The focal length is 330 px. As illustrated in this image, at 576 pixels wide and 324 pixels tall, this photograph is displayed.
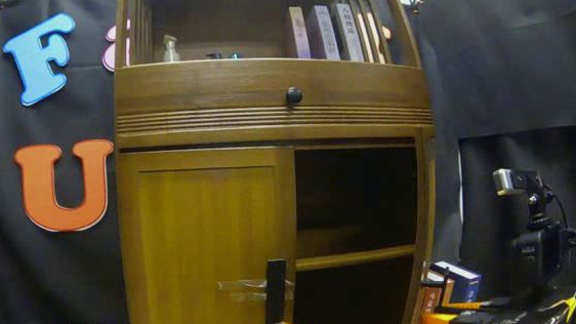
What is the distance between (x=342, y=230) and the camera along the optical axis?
2.459 feet

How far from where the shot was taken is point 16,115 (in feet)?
2.38

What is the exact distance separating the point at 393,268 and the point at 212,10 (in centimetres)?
88.0

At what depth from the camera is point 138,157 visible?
0.43 m

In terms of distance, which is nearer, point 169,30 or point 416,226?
point 416,226

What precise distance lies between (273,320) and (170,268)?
188mm

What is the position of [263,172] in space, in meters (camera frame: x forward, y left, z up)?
(0.483, 0.035, -0.018)

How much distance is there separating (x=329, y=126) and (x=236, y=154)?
15.3cm

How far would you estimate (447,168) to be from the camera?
3.916 feet

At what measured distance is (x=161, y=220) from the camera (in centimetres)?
44.3

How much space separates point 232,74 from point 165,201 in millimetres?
239

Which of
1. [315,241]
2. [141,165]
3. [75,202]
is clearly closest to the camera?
[141,165]

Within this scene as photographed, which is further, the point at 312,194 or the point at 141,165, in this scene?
the point at 312,194

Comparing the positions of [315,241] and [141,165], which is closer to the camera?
[141,165]

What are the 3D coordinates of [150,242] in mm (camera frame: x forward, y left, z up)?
(438, 200, -135)

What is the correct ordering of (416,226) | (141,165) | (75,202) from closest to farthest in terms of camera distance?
(141,165)
(416,226)
(75,202)

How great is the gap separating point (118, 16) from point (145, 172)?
1.036 feet

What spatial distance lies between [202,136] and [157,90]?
106mm

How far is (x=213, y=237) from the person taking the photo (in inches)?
18.26

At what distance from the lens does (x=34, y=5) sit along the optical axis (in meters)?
0.75

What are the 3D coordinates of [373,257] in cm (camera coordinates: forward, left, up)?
(54.5, -15.9, -18.3)

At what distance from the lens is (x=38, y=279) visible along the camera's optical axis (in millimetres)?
704

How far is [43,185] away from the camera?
0.74 m
